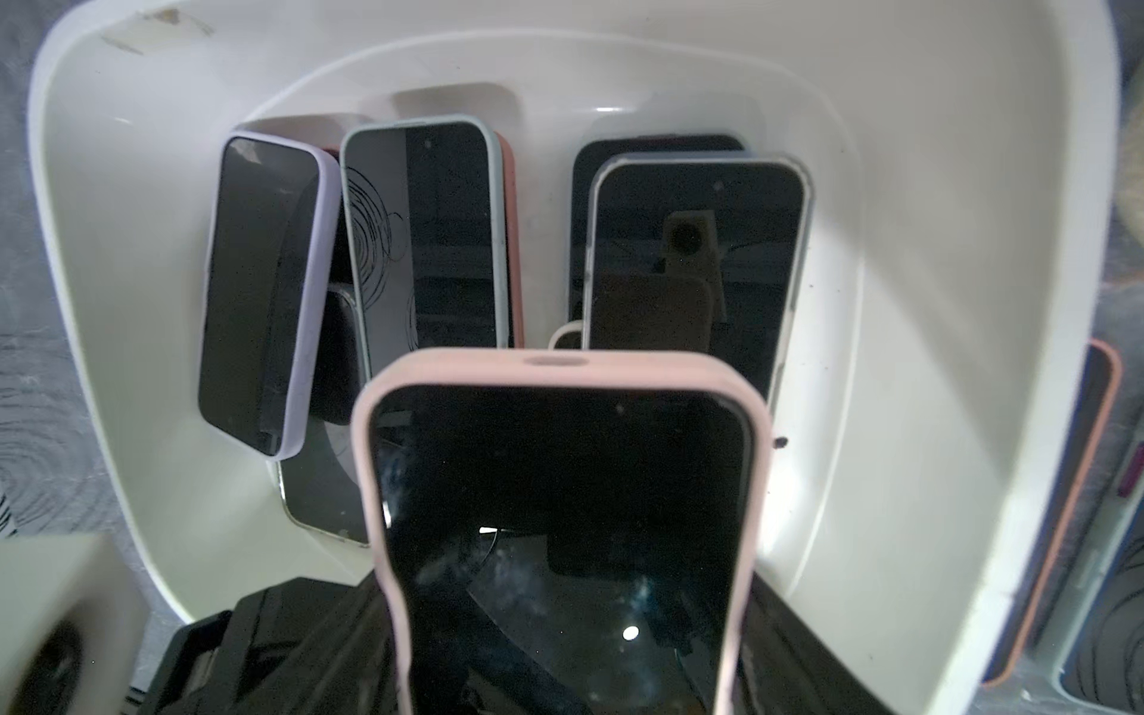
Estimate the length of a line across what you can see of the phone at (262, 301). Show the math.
Actual span: about 14.9 cm
Edges: (241, 443), (286, 139)
Span in the image = sqrt((286 - 241)^2 + (443 - 139)^2) = 307 px
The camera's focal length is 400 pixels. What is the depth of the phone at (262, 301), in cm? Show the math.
Distance from the camera = focal length * actual span / span in the image = 400 * 14.9 / 307 = 19.4 cm
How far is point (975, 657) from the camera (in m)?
0.109
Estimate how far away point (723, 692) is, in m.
0.077
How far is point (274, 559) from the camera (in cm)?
24.6
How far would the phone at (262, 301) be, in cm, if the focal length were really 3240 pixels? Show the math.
Distance from the camera = focal length * actual span / span in the image = 3240 * 14.9 / 307 = 157.3 cm
